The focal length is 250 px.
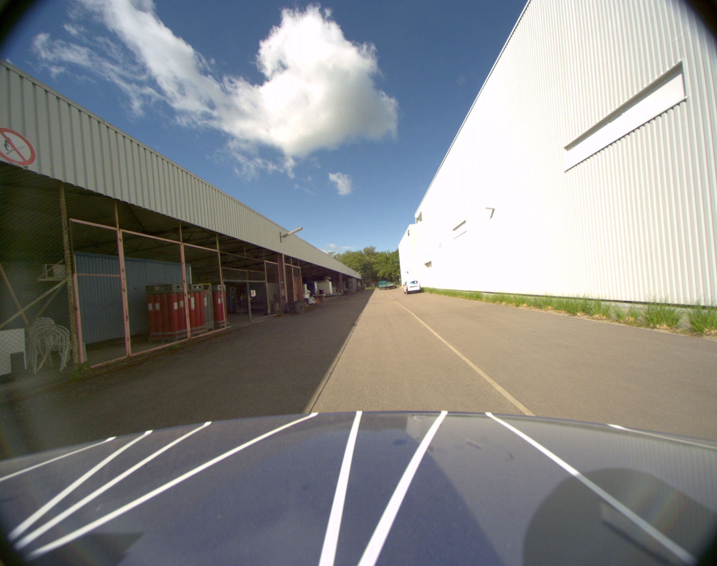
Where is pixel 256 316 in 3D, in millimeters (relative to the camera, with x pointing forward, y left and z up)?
(15906, 6509, -1964)

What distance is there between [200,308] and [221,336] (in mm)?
1271

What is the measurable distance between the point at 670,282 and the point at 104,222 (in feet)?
66.9

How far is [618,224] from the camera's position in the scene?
861 centimetres

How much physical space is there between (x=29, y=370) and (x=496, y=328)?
1163cm

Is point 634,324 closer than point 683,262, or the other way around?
point 634,324

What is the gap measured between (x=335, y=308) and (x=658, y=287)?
16118 millimetres

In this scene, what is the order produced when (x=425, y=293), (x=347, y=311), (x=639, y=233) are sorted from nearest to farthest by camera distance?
(x=639, y=233) < (x=347, y=311) < (x=425, y=293)

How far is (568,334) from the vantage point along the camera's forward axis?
21.0 ft

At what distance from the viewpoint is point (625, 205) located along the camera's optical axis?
8.33 metres

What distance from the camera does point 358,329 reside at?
378 inches

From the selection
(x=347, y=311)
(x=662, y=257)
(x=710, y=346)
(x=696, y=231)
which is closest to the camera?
(x=710, y=346)

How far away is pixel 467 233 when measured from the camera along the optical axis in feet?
74.2

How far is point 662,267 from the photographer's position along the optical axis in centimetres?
740

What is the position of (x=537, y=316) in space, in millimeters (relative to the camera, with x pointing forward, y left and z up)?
(9015, -6345, -1113)

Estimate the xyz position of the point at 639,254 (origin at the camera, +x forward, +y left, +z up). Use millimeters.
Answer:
(8028, -8903, 1008)

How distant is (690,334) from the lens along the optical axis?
16.3ft

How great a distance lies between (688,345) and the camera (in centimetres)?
473

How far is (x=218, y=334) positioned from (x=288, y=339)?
3.36 metres

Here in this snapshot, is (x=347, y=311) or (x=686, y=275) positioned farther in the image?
(x=347, y=311)

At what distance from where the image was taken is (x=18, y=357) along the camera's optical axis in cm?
485

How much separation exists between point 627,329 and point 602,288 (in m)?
4.41
